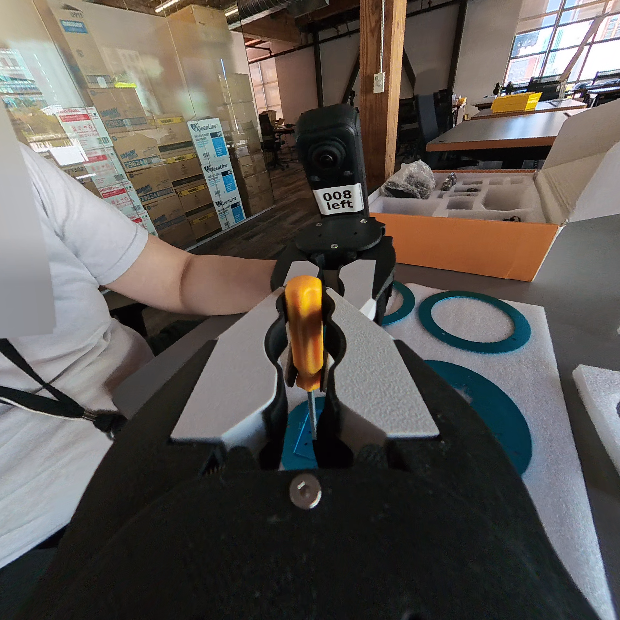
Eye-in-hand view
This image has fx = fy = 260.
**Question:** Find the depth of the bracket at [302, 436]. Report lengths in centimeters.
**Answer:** 22.6

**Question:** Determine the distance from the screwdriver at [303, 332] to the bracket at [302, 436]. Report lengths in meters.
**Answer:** 0.142

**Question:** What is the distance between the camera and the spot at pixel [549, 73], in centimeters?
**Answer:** 492.0

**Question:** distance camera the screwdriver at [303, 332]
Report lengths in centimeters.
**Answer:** 12.5

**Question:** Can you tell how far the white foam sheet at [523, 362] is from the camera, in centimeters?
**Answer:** 26.6

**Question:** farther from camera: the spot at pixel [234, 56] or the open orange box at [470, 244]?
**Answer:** spot at pixel [234, 56]

